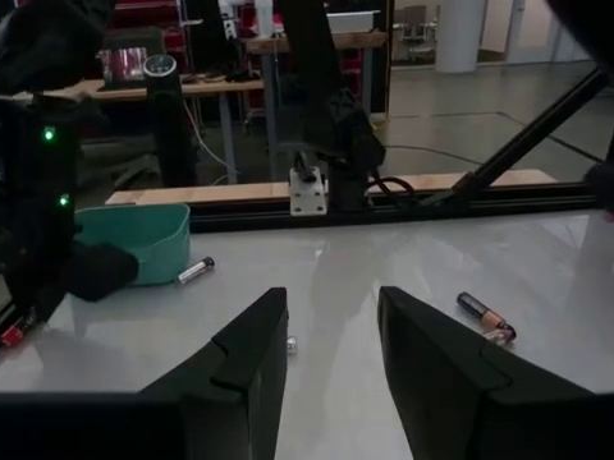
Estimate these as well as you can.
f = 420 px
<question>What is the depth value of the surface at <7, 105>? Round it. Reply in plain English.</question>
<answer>From where the picture was taken, the surface at <7, 105> is about 0.30m away.</answer>
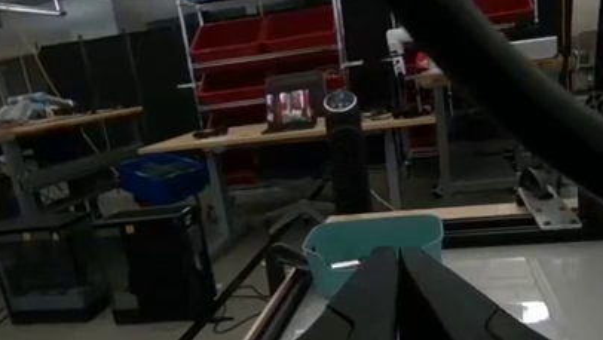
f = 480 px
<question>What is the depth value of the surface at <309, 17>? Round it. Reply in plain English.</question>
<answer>From where the picture was taken, the surface at <309, 17> is about 3.60m away.</answer>
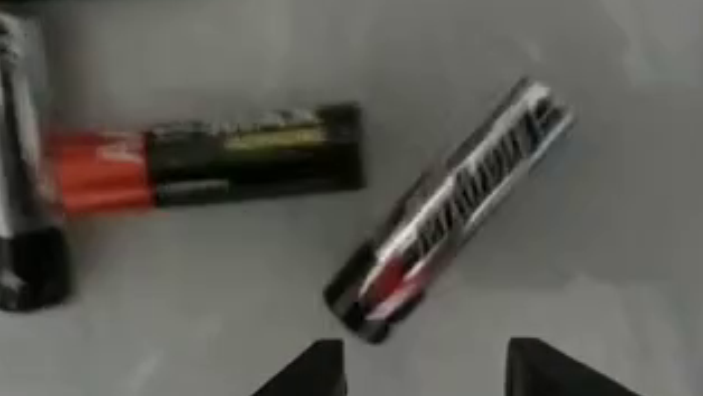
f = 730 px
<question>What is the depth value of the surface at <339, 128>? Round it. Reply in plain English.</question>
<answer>From where the picture was taken, the surface at <339, 128> is about 0.11m away.</answer>
